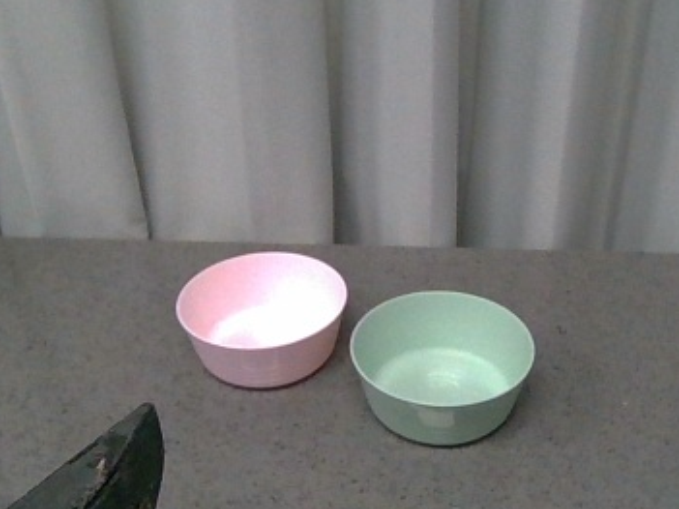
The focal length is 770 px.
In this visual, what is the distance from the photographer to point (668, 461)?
45.8cm

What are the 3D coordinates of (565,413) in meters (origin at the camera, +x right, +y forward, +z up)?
(0.150, 0.499, -0.105)

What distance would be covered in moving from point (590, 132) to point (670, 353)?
0.213 m

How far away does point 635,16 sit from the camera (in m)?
0.620

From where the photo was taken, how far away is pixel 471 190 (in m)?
0.711

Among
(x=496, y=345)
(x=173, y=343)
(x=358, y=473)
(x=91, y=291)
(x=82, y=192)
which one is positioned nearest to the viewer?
(x=358, y=473)

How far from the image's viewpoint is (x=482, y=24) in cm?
63.5

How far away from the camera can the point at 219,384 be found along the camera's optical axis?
541 millimetres

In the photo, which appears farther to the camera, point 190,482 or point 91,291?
point 91,291

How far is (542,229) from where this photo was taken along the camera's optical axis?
69.7 cm

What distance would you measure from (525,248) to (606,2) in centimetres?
23.1

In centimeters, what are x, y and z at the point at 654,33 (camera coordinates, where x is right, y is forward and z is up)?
(26.5, 62.8, 18.6)

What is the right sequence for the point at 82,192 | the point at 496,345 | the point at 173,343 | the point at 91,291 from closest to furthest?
the point at 496,345
the point at 173,343
the point at 91,291
the point at 82,192

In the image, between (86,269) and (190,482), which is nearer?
(190,482)

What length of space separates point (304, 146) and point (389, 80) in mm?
94

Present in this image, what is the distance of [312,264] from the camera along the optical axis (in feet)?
1.963

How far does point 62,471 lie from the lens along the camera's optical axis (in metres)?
0.086

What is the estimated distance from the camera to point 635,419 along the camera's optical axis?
1.610ft

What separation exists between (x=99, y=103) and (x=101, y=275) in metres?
0.145

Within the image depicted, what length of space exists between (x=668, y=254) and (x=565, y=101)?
0.172 metres

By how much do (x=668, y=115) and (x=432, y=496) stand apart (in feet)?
1.342

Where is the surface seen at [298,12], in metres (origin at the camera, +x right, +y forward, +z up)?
(-0.031, 0.612, 0.191)

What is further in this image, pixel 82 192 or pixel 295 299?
pixel 82 192
